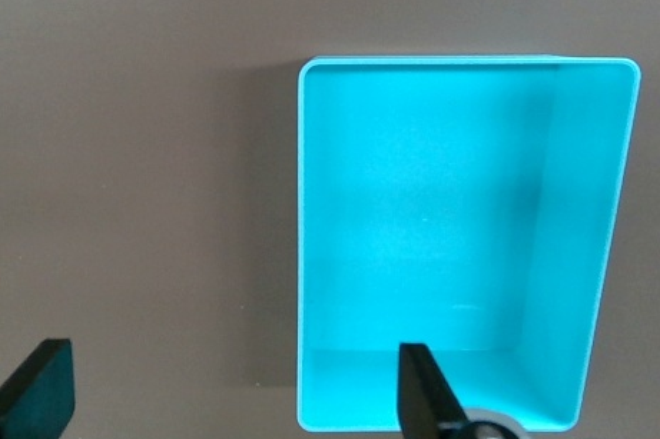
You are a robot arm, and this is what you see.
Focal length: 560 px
Question: how much left or right till im lined up with the cyan plastic bin seen at x=460, y=176
[A] 18.5cm to the right [B] 18.5cm to the left
Answer: A

Question: Given the gripper's current pointing direction, how far ahead of the fingertips is the cyan plastic bin seen at x=460, y=176?
[A] 17.8cm [B] 9.0cm [C] 35.4cm [D] 70.2cm
Answer: C

